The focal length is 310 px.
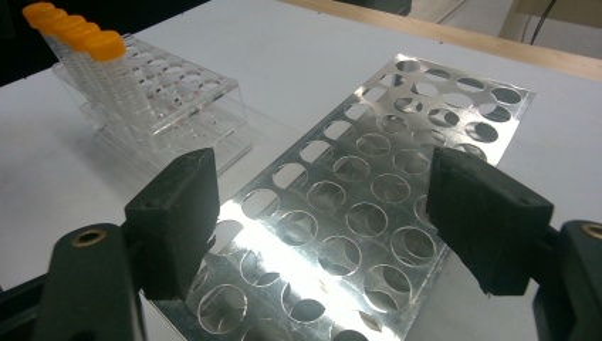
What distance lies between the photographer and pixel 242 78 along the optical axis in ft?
1.232

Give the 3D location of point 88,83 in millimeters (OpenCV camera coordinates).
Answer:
(-171, -71, 248)

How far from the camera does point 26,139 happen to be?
1.044 ft

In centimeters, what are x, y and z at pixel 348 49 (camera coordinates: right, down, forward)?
(6.4, -16.2, 41.3)

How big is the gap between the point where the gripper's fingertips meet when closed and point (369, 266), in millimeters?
44

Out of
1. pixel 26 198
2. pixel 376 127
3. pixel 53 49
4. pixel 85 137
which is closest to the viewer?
pixel 376 127

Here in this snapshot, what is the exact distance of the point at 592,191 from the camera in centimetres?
24.0

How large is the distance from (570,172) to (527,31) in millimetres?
1405

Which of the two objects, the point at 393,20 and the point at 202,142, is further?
the point at 393,20

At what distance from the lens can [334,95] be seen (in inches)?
13.47

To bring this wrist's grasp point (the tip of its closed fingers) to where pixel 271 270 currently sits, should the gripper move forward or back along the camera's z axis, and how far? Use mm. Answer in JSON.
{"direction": "forward", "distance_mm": 20}

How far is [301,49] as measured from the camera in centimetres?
41.9

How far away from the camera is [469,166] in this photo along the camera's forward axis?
8.4 centimetres

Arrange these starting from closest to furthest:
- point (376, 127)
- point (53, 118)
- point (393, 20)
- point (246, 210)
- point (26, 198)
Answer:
point (246, 210)
point (376, 127)
point (26, 198)
point (53, 118)
point (393, 20)

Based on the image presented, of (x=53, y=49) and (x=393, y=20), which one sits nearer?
(x=53, y=49)

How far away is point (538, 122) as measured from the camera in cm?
29.6

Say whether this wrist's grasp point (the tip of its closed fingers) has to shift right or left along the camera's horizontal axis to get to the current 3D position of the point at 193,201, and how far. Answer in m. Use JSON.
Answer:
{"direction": "left", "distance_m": 0.038}

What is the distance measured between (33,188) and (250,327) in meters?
0.272

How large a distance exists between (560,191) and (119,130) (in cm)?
37.5

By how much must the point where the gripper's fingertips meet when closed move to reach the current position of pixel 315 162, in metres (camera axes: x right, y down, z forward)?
(0.000, -0.011, 0.062)

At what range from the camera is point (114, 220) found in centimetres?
24.4

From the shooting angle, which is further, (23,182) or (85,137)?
(85,137)

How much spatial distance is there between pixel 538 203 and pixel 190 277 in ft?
0.275

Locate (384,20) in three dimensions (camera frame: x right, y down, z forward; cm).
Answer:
(13.8, -24.7, 50.7)

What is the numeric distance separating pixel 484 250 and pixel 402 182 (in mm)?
86

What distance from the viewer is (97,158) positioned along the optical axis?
11.60 inches
